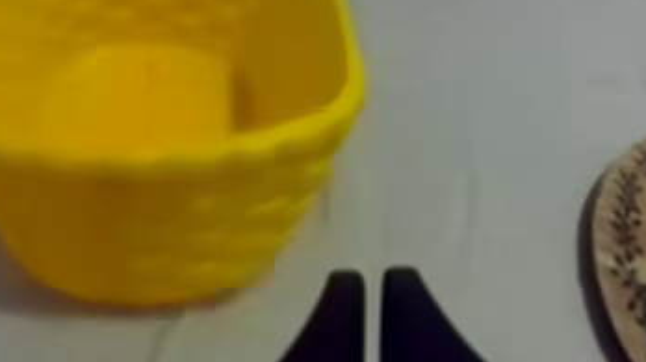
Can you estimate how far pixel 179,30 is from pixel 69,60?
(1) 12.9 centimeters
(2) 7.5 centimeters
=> 2
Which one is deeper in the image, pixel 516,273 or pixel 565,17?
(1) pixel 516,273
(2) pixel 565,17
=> 2
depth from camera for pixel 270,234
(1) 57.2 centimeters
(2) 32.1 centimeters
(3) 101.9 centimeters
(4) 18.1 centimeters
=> 2
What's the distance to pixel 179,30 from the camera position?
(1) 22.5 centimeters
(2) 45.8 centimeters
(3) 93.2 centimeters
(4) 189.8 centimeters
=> 2
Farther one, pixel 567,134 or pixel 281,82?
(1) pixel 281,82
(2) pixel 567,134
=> 2
